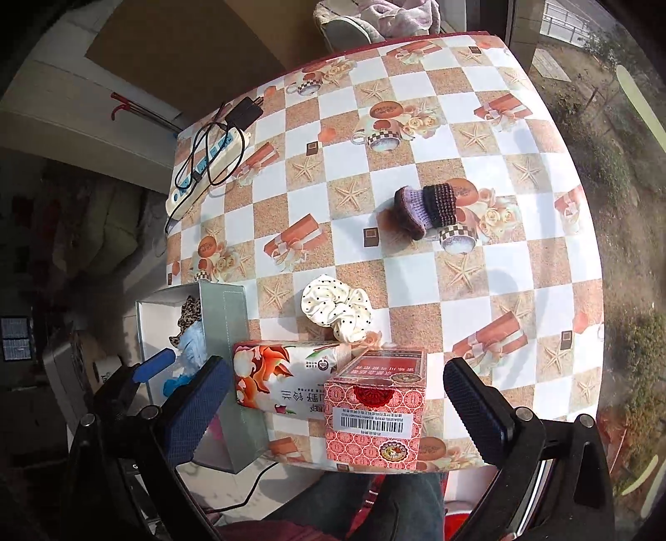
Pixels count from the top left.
Which horizontal direction in the frame leads the small purple-brown knitted shoe at (424, 205) to the floral tissue pack at (287, 379)?
(A) right
(B) left
B
Determine whether the cream dotted scrunchie at (337, 310) is down or up from the red carton at (374, 411) in the image.
(A) down
(B) up
B
Please state whether the small purple-brown knitted shoe at (424, 205) is down or up from the floral tissue pack at (287, 379) in the image frame.
(A) down
(B) up
B
Does sliding the red carton at (374, 411) across to the cream dotted scrunchie at (337, 310) bring it closer to the camera or take it farther from the camera?
(A) farther
(B) closer
A
From where the camera sits, is the red carton at (374, 411) closer or farther than the small purple-brown knitted shoe at (424, 205)?
(A) closer
(B) farther
A
